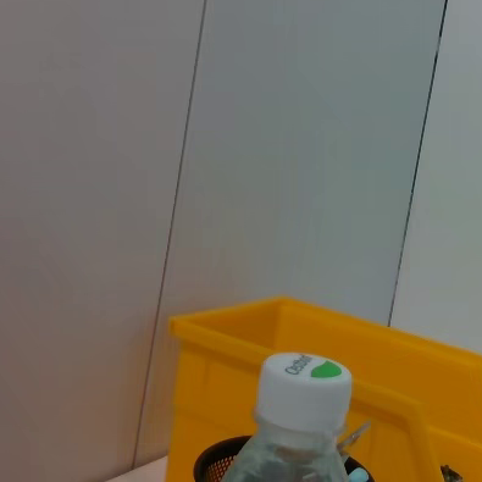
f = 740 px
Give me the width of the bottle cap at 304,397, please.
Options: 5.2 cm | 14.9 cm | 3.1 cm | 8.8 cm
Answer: 3.1 cm
